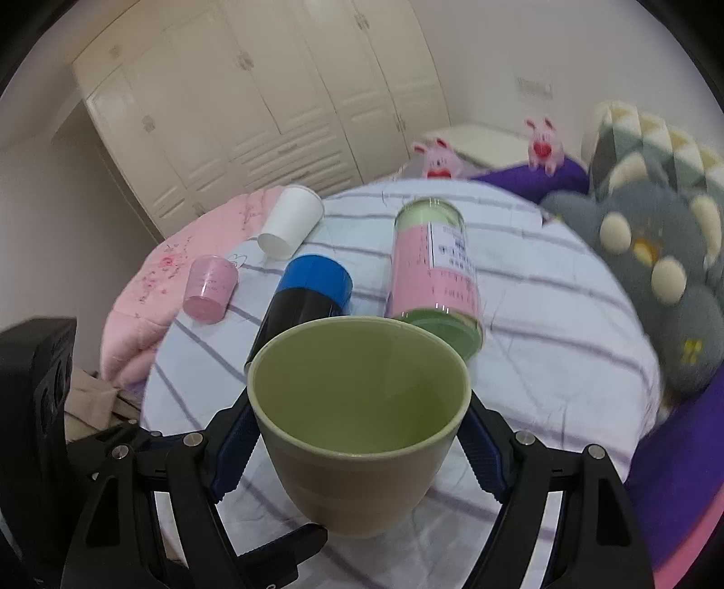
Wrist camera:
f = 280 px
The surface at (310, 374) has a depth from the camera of 12 centimeters.
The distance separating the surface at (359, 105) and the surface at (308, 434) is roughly 196 centimeters.
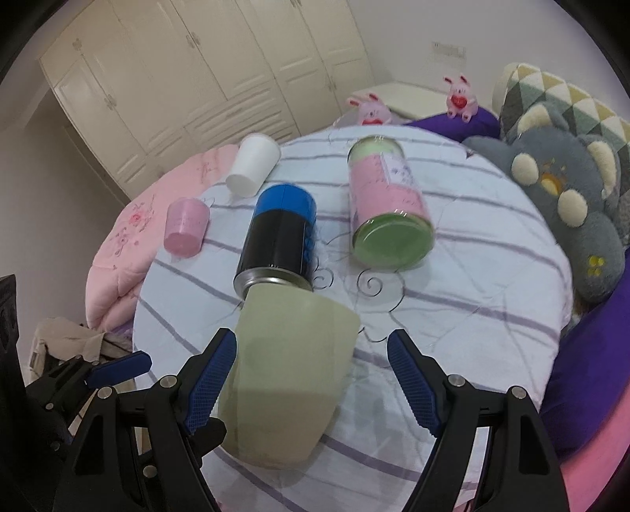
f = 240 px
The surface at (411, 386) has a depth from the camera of 8 centimeters.
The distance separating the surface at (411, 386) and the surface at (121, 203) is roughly 379 centimeters.
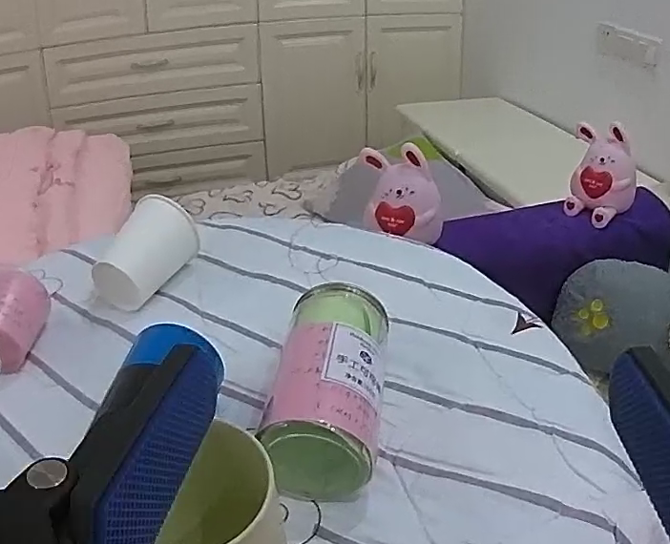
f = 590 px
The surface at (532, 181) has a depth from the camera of 128 centimeters.
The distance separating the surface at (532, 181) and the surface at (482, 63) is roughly 89 centimeters.
